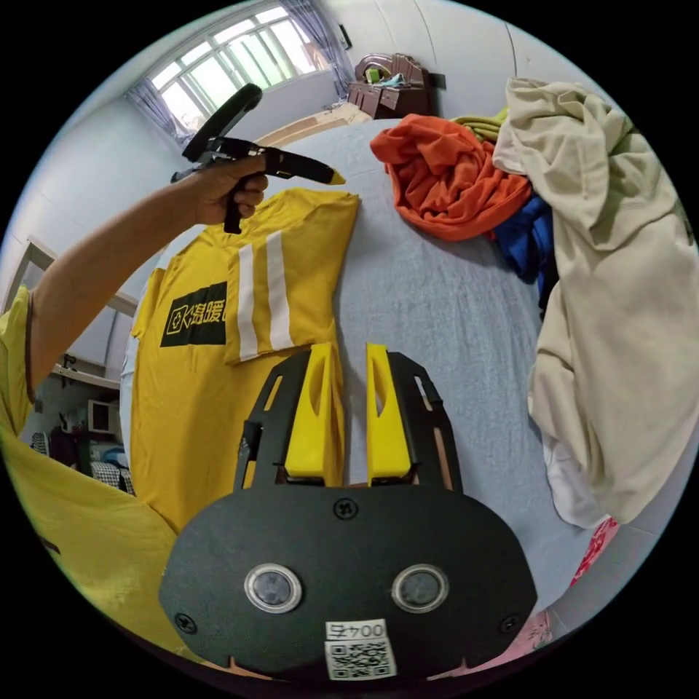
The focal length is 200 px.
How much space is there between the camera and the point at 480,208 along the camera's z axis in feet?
0.602

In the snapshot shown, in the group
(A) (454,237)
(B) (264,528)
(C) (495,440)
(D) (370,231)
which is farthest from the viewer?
(D) (370,231)

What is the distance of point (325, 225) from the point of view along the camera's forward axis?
1.017 feet

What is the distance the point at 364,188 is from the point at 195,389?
51.1 centimetres

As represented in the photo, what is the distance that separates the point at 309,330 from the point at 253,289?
14.9cm

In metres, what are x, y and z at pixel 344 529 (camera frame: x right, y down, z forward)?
(-0.001, 0.045, 0.040)

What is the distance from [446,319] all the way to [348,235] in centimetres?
20.3

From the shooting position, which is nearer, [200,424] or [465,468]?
[465,468]

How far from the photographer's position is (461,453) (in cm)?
18.8

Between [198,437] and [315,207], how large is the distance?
470 millimetres

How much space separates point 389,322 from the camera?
9.82 inches

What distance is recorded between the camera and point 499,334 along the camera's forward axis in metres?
0.208

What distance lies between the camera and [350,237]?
11.87 inches

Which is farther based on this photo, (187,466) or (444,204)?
(187,466)

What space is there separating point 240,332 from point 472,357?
13.35 inches

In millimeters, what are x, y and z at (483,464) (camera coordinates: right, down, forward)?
(149, 123, 179)

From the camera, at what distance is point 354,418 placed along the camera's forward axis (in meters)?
0.233

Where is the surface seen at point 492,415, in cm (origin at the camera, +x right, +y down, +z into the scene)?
(16.1, 6.9, 19.0)

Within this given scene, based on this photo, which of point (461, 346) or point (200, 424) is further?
point (200, 424)

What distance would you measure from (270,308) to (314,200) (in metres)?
0.252

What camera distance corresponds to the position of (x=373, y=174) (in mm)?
339

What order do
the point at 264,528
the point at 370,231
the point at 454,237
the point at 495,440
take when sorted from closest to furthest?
the point at 264,528 < the point at 495,440 < the point at 454,237 < the point at 370,231

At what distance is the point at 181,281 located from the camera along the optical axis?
1.416 ft
